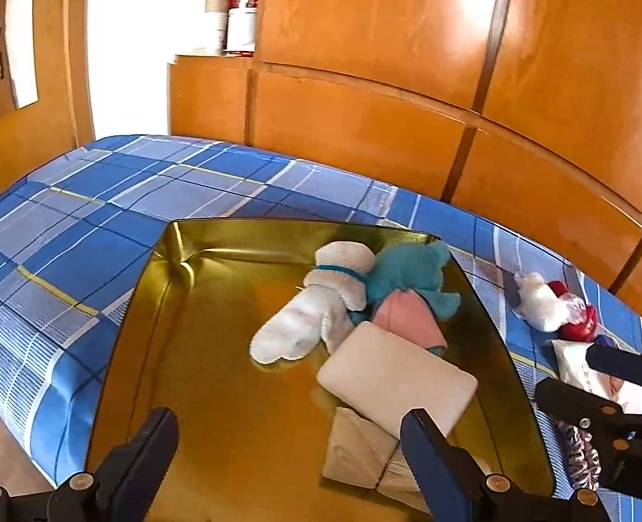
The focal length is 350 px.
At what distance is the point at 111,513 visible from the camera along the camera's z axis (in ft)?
0.16

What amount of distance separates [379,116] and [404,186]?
0.416 ft

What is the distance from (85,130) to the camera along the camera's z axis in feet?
4.51

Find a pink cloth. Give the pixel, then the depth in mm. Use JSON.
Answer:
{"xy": [403, 321], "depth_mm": 248}

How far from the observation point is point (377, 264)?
0.28m

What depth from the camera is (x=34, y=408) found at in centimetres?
17.7

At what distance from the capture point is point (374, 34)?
44.9cm

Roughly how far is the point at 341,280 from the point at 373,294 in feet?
0.12

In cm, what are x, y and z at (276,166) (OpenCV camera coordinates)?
(-6.9, -15.5, 54.2)

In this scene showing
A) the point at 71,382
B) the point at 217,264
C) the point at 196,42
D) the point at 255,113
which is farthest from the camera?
the point at 196,42

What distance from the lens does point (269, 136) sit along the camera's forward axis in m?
0.61

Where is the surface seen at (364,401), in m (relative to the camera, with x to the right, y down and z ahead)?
(0.028, 0.085, 0.199)

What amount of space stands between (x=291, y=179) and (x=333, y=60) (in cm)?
21.9

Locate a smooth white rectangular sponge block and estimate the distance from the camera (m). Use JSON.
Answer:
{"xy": [395, 377], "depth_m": 0.203}

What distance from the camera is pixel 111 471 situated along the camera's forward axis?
62mm

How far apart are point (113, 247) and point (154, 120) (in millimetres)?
1235

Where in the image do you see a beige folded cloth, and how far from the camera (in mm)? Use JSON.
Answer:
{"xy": [356, 450], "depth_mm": 175}

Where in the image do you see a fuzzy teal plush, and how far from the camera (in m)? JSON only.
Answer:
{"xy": [409, 274], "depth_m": 0.270}

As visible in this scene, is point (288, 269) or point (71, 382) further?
point (288, 269)

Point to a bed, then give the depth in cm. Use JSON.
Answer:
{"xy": [67, 239], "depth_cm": 32.9}

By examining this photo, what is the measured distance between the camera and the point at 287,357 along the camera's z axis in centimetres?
24.2

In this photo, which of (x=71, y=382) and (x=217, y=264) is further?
(x=217, y=264)

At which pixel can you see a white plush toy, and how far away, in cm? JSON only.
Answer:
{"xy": [320, 295], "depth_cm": 26.0}
